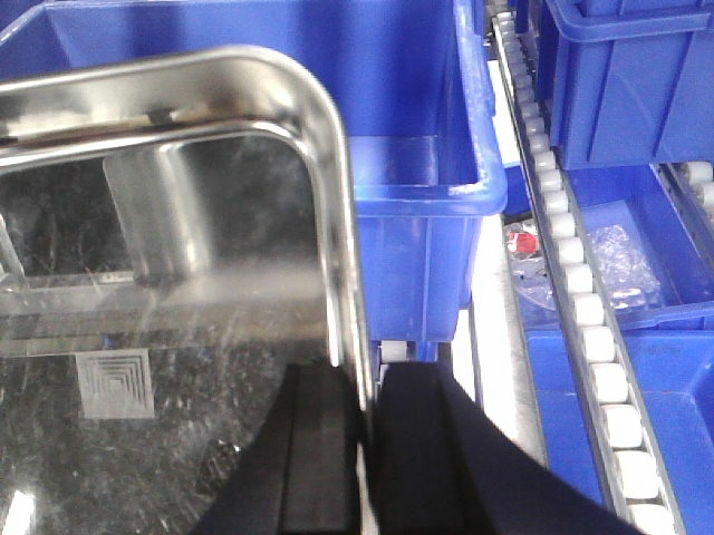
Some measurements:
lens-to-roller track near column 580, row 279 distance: 46 centimetres.
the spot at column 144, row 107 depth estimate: 17 centimetres.
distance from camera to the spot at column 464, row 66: 53 centimetres.
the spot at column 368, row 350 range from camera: 13 centimetres.
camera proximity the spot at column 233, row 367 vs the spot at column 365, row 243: The spot at column 233, row 367.
